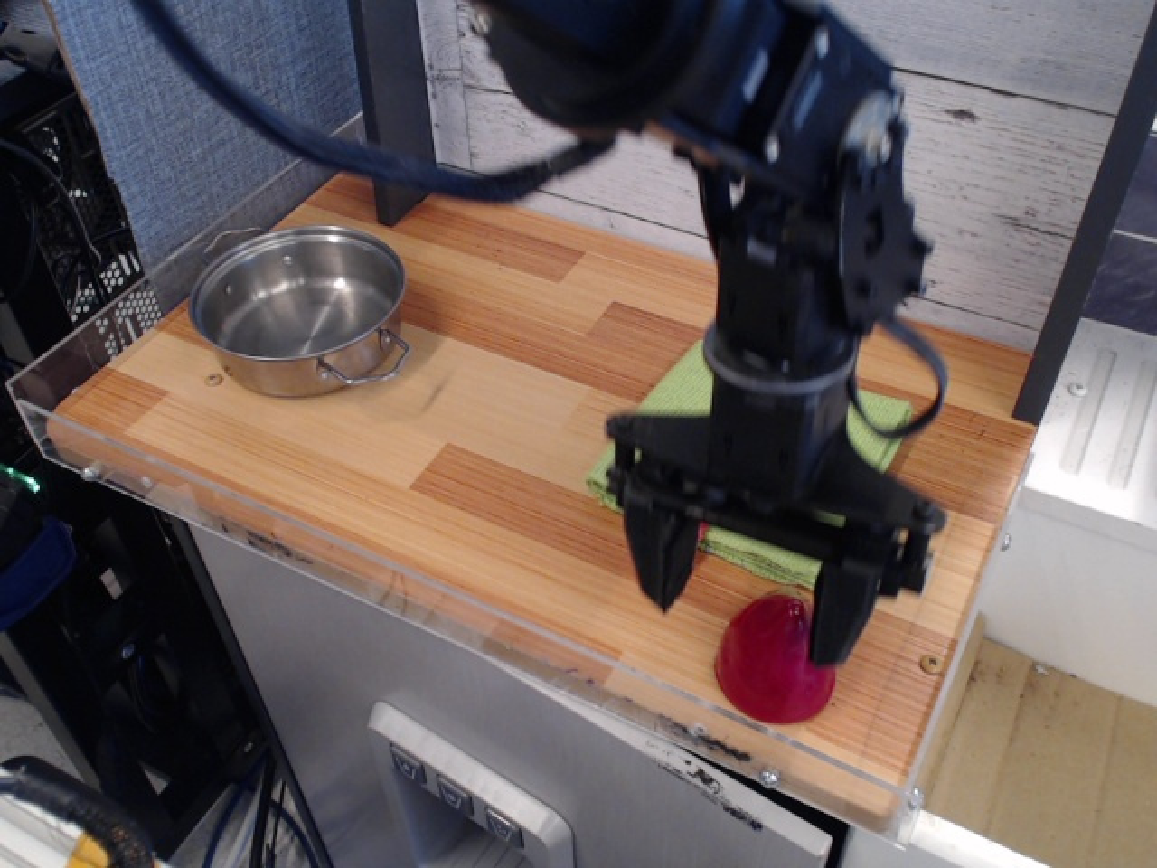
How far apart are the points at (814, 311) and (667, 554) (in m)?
0.110
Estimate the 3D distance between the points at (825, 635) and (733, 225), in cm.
13.3
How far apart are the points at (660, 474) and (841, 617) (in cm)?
6.9
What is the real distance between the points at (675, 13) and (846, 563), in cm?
18.8
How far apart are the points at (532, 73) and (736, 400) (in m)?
0.132
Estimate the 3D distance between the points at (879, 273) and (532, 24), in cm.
13.6
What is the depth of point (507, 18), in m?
0.178
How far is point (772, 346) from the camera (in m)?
0.282
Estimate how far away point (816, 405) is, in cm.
29.2
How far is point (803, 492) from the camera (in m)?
0.311
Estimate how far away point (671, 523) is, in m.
0.346
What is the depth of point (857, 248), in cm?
25.6
